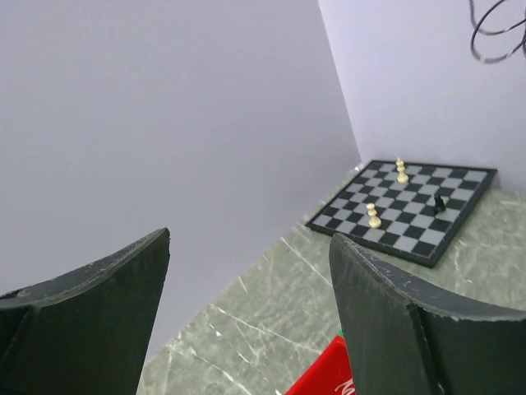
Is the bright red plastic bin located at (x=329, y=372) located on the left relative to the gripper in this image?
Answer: no
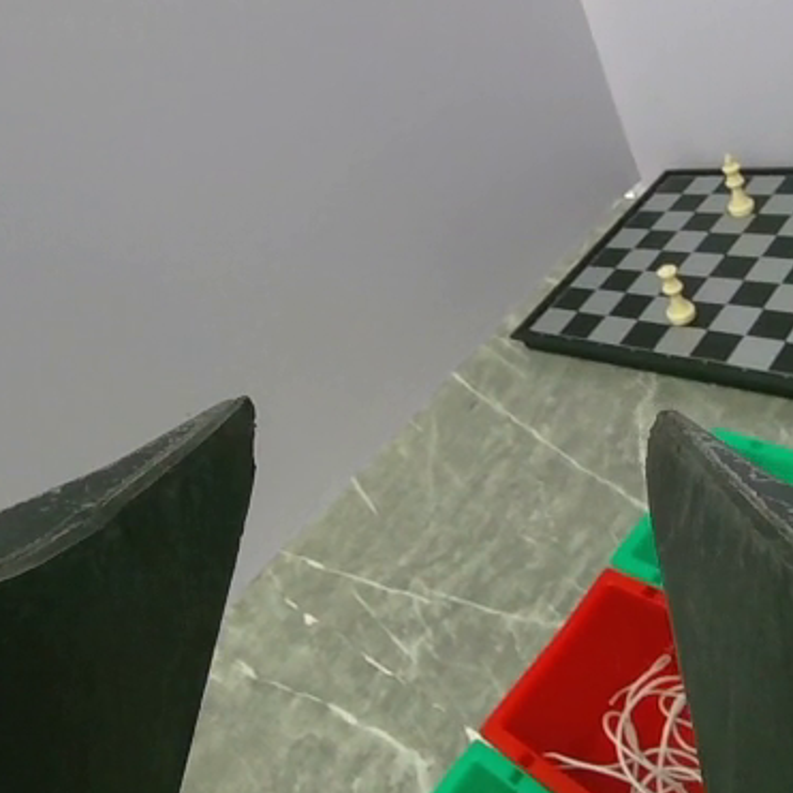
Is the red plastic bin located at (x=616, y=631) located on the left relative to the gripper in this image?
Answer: no
